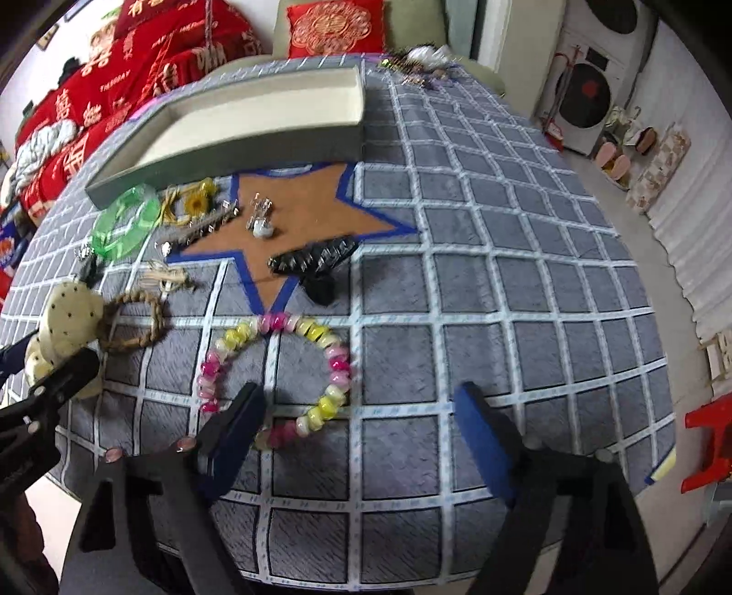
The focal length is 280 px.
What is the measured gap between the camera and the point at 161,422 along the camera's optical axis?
0.11 metres

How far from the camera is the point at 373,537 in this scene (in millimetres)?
90

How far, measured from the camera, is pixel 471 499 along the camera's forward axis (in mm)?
97

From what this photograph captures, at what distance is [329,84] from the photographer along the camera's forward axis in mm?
278

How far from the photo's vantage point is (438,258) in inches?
5.95

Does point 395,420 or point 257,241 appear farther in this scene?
point 257,241

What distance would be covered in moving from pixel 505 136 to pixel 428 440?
1.017 feet

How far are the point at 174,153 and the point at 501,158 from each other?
284 millimetres

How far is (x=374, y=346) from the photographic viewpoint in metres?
0.13

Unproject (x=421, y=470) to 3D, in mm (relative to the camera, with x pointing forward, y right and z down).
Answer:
(105, 27, 67)

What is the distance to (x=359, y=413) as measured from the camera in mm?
116

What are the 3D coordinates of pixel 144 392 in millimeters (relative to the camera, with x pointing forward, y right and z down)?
(116, -116, 43)

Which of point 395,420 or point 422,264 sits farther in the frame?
point 422,264

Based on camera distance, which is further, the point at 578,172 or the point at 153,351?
the point at 578,172

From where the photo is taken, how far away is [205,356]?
0.417 ft

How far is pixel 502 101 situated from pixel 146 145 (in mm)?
514

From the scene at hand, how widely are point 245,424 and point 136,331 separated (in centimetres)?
10.9
